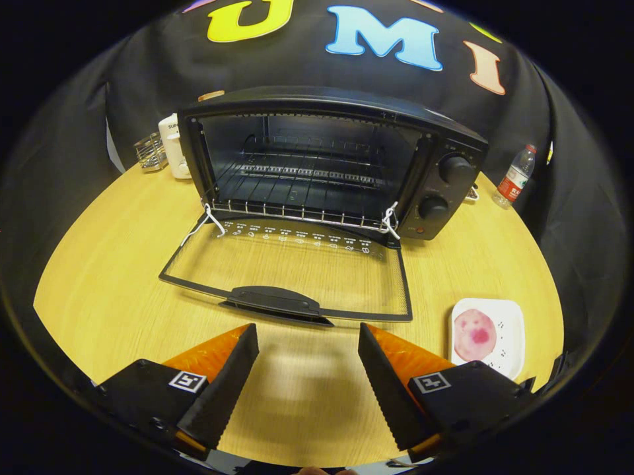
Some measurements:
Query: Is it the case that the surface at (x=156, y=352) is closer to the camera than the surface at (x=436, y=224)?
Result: Yep.
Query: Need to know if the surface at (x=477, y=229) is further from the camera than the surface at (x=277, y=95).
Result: Yep.
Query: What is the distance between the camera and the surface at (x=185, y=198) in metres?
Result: Approx. 0.333 metres.
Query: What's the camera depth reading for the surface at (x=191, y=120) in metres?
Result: Approx. 0.165 metres.
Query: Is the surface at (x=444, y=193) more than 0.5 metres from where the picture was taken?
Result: Nope.
